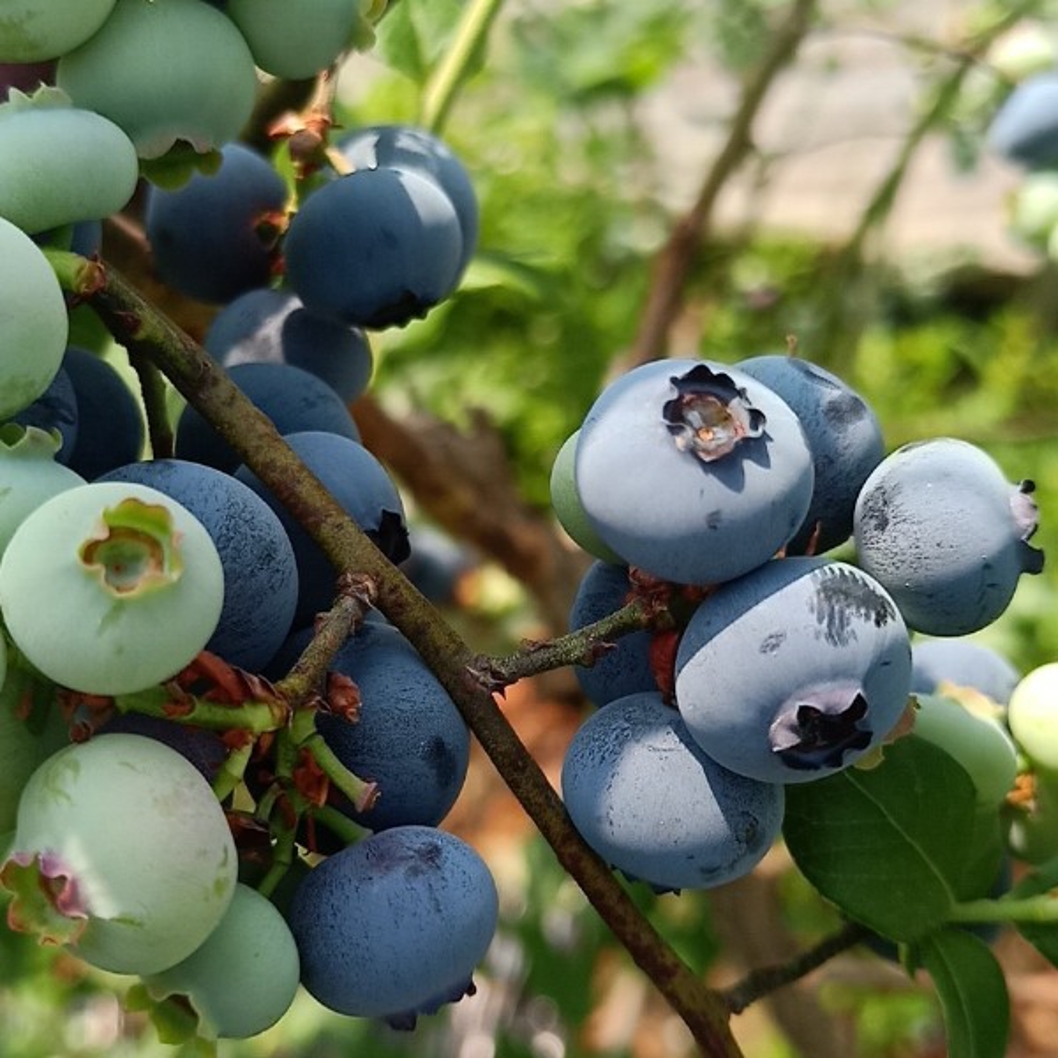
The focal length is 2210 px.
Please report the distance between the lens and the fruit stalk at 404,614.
150 mm.
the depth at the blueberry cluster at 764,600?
146 mm.
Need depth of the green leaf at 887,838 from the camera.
172 mm.
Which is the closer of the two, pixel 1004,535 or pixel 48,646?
Pixel 48,646.
